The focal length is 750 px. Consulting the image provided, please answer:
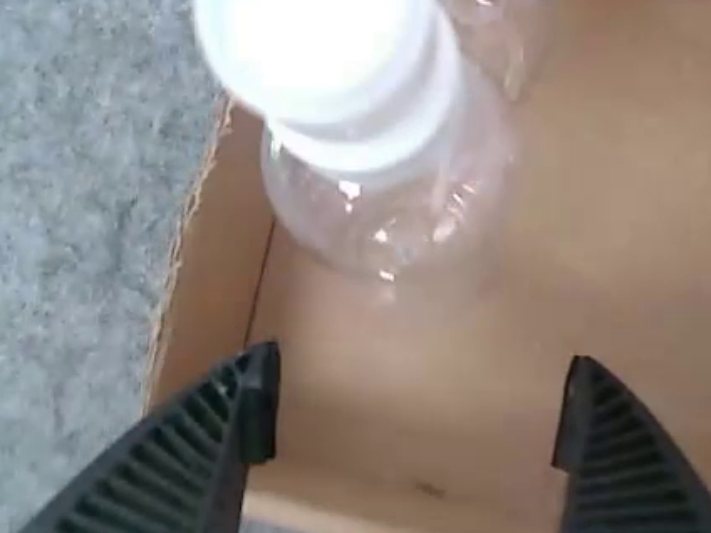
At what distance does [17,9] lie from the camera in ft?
0.907

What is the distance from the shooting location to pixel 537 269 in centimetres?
23.6

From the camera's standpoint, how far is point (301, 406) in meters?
0.238

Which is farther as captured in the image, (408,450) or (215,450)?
(408,450)

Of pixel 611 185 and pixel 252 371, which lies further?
pixel 611 185

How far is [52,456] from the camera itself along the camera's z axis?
0.233 metres

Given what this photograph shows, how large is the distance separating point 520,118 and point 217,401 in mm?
159

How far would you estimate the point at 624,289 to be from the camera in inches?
9.09

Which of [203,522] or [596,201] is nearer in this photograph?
[203,522]

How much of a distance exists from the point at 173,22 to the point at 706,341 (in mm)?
204

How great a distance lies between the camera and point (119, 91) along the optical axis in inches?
10.35

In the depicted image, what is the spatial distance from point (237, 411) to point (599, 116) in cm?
16.8

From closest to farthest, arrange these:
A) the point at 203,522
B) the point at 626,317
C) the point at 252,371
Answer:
the point at 203,522 → the point at 252,371 → the point at 626,317

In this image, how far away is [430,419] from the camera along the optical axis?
23.3 centimetres

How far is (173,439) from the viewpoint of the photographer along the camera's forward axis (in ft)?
0.365

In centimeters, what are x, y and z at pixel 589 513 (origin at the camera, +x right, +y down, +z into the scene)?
(2.9, 3.0, 9.3)

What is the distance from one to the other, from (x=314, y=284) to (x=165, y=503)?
0.146m

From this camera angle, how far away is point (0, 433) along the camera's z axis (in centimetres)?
23.8

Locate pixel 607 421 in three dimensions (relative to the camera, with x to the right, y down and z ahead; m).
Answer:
(0.037, 0.023, 0.112)

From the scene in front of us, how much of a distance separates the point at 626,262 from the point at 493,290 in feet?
0.134

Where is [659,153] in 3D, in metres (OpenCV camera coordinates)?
(0.095, -0.035, 0.235)

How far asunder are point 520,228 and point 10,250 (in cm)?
16.8

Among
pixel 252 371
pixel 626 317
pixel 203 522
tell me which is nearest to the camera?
pixel 203 522
